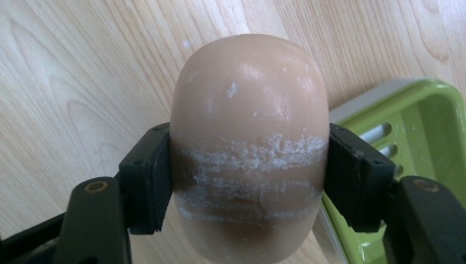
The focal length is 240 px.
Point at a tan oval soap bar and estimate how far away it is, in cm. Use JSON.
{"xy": [250, 120], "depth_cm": 6.8}
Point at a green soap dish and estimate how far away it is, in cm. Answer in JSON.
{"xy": [405, 117], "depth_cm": 16.1}
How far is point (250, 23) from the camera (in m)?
0.138
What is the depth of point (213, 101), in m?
0.068
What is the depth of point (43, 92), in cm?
13.3
